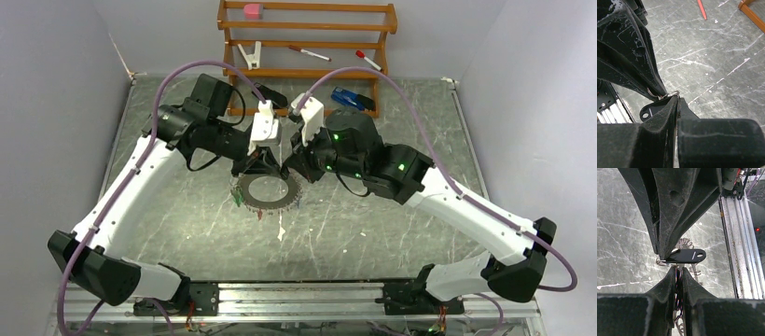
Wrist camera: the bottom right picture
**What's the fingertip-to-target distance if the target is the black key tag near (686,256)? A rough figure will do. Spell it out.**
Two centimetres.

